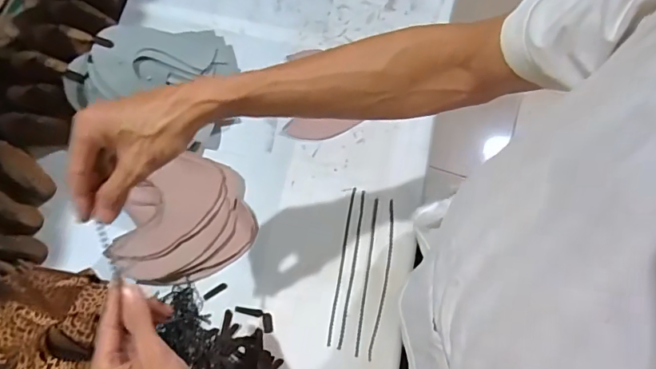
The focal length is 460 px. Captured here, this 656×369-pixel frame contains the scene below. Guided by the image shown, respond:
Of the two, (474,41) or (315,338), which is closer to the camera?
(474,41)

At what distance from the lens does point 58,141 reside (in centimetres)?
74.3

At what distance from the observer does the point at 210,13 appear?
0.829 m

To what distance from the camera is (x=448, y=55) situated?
387mm

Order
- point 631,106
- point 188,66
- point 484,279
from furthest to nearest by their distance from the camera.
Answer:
point 188,66, point 484,279, point 631,106

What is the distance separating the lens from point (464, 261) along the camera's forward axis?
1.380 ft

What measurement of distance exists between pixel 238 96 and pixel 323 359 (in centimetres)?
42.5

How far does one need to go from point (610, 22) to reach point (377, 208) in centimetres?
47.4

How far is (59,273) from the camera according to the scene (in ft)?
2.143

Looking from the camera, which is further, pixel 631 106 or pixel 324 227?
pixel 324 227

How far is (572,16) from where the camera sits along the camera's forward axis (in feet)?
0.948

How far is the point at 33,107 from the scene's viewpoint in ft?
2.579

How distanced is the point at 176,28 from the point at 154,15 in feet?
0.178

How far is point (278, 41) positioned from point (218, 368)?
0.539m

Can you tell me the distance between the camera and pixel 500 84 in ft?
1.274

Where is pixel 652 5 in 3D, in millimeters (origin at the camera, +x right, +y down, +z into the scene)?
(175, -97, 247)

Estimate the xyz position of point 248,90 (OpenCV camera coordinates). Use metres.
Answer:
(-0.065, -0.077, 0.382)

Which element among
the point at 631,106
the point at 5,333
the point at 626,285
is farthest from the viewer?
the point at 5,333

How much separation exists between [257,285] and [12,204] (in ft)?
1.264

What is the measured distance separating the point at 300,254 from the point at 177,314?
7.72 inches

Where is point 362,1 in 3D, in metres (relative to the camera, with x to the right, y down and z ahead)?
(0.062, -0.329, 0.829)

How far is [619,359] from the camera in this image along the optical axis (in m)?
0.219

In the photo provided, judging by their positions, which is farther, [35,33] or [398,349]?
[35,33]
